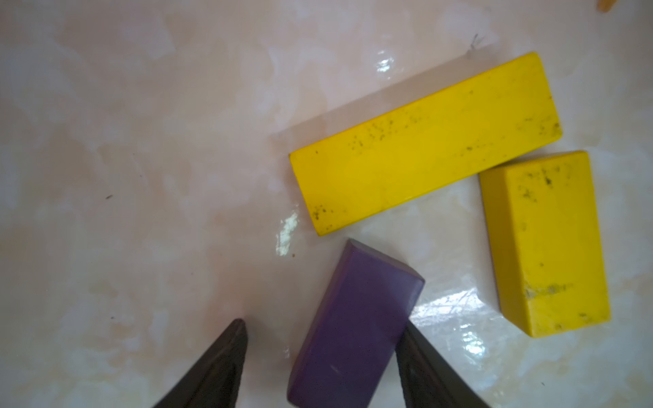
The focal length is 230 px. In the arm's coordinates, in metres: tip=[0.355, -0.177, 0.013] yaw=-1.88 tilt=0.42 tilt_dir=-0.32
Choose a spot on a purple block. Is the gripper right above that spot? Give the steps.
Purple block: at (356, 318)
Spot straight below the gripper: (323, 329)
Gap right in the image ≈ 0.012 m
Gap up in the image ≈ 0.012 m
Image right, in the arm's axes = (cos(yaw), sin(yaw)) = (cos(-1.88), sin(-1.88)) = (-0.304, -0.953)
Image up, in the arm's axes = (-sin(yaw), cos(yaw)) = (0.953, -0.304)
Move = gap right × image right + gap up × image up = 0.012 × (-0.304, -0.953) + 0.012 × (0.953, -0.304) = (0.008, -0.015) m
Goal = tip + move = (0.355, -0.177) + (0.008, -0.015) = (0.363, -0.192) m
Length of the move = √(0.008² + (-0.015)²) = 0.017 m
Lined up (within 0.02 m)? 0.017 < 0.02, so yes
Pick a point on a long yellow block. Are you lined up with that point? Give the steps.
Long yellow block: at (423, 141)
Spot straight below the gripper: (323, 329)
Gap right in the image ≈ 0.034 m
Gap up in the image ≈ 0.070 m
Image right, in the arm's axes = (cos(yaw), sin(yaw)) = (cos(-1.88), sin(-1.88)) = (-0.304, -0.953)
Image up, in the arm's axes = (-sin(yaw), cos(yaw)) = (0.953, -0.304)
Move = gap right × image right + gap up × image up = 0.034 × (-0.304, -0.953) + 0.070 × (0.953, -0.304) = (0.056, -0.054) m
Goal = tip + move = (0.355, -0.177) + (0.056, -0.054) = (0.411, -0.231) m
Length of the move = √(0.056² + (-0.054)²) = 0.078 m
Lined up (within 0.02 m)? 0.078 ≥ 0.02, so no
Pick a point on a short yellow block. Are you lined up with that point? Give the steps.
Short yellow block: at (544, 243)
Spot straight below the gripper: (323, 329)
Gap right in the image ≈ 0.079 m
Gap up in the image ≈ 0.037 m
Image right, in the arm's axes = (cos(yaw), sin(yaw)) = (cos(-1.88), sin(-1.88)) = (-0.304, -0.953)
Image up, in the arm's axes = (-sin(yaw), cos(yaw)) = (0.953, -0.304)
Move = gap right × image right + gap up × image up = 0.079 × (-0.304, -0.953) + 0.037 × (0.953, -0.304) = (0.011, -0.087) m
Goal = tip + move = (0.355, -0.177) + (0.011, -0.087) = (0.366, -0.264) m
Length of the move = √(0.011² + (-0.087)²) = 0.088 m
Lined up (within 0.02 m)? 0.088 ≥ 0.02, so no
